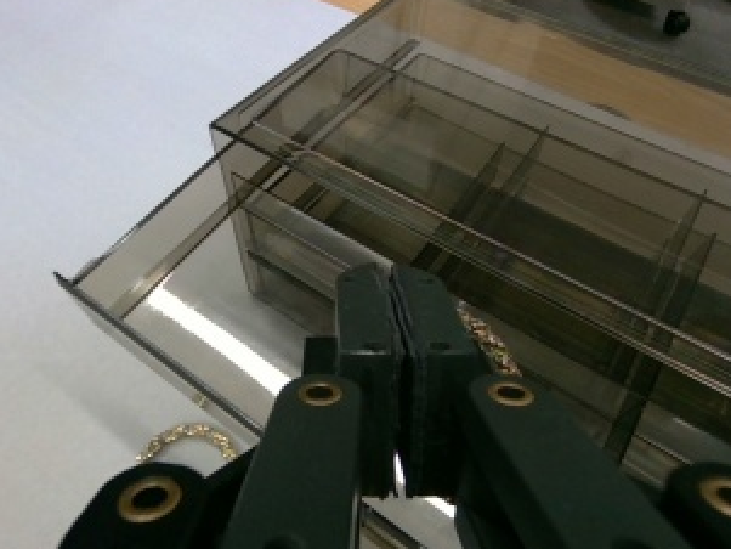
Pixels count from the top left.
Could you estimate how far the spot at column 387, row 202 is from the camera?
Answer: 15.4 centimetres.
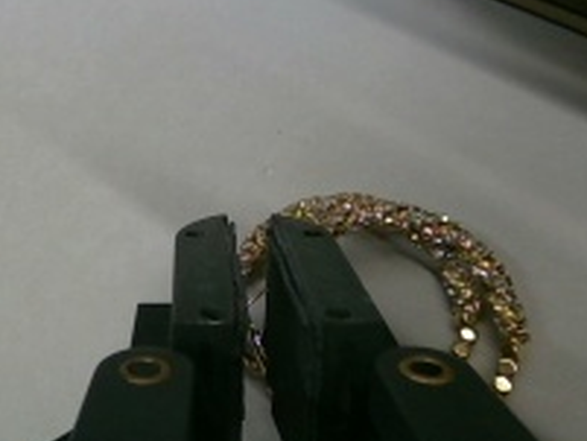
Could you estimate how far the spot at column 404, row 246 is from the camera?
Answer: 12.1 centimetres.
